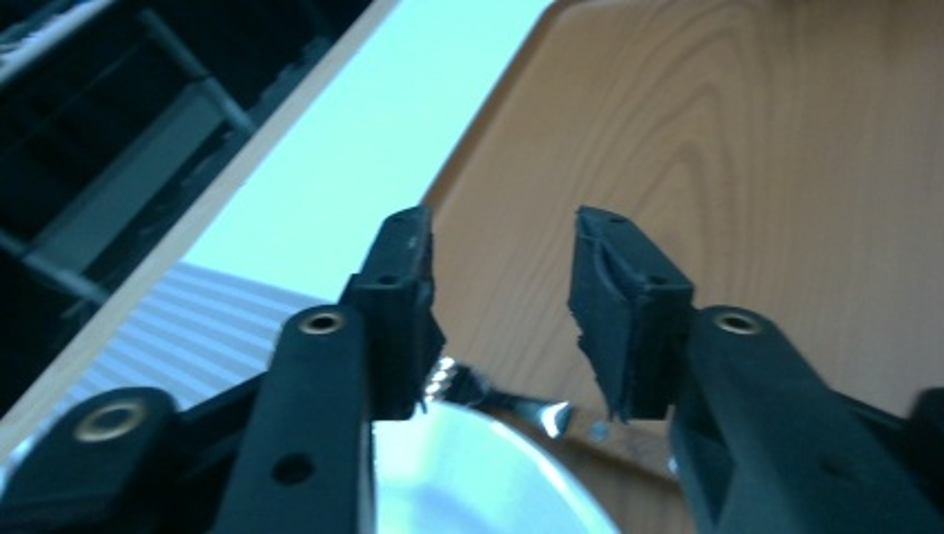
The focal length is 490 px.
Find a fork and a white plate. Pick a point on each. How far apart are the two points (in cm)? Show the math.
Fork: pixel (626, 443), depth ≈ 16.3 cm
White plate: pixel (466, 477), depth ≈ 16.7 cm
Gap in the image plane ≈ 5.6 cm
Depth gap = 16.7 - 16.3 = 0.4 cm
Total distance = sqrt(gap in the image plane^2 + depth gap^2) = sqrt(5.6^2 + 0.4^2) = 5.6 cm
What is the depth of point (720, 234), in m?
0.217
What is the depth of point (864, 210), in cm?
19.9
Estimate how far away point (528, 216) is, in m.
0.269
